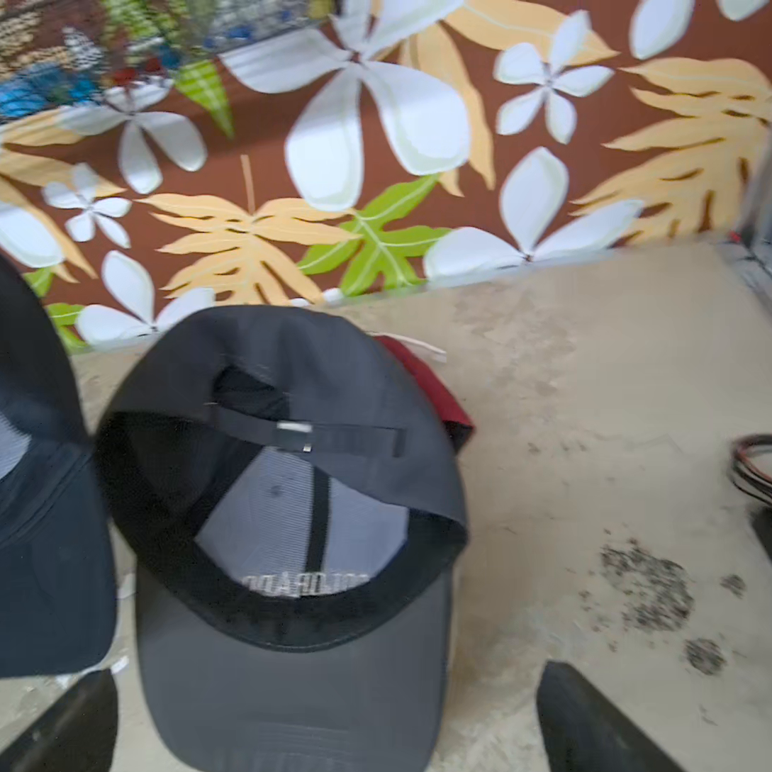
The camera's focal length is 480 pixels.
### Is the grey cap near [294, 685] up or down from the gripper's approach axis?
Down.

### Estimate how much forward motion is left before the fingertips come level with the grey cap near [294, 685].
About 11.7 cm.

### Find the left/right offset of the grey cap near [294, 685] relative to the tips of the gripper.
Left by 1.8 cm.

